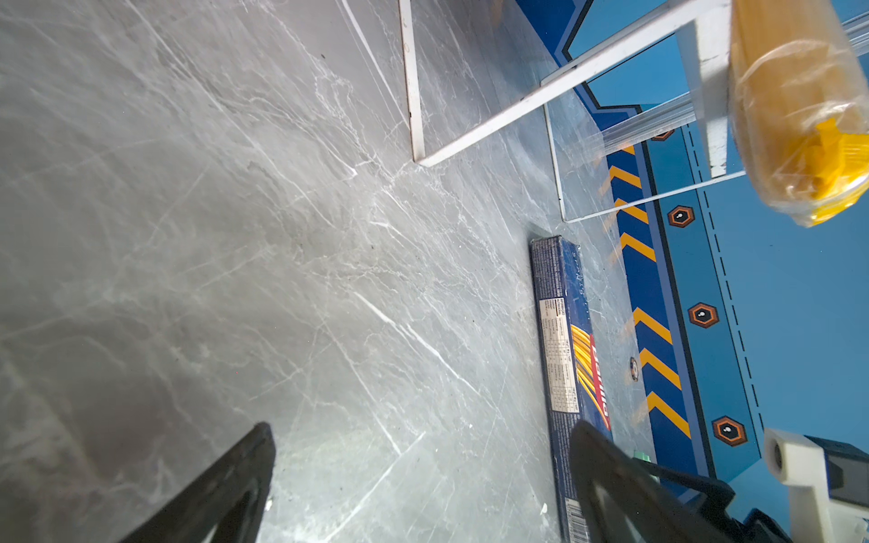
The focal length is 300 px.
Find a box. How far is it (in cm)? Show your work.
Location: (571, 368)
Edge pixels: (545, 392), (603, 386)
Span in the image = sqrt((603 - 545)^2 + (392 - 386)^2) = 58 px
Real span: about 5.3 cm
Distance from the camera = focal length * real span / span in the image = 300 * 5.3 / 58 = 27.4 cm
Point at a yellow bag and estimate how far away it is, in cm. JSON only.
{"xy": [780, 125], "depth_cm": 14.3}
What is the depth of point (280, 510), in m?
0.124
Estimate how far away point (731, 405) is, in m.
0.561
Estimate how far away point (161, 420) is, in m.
0.103
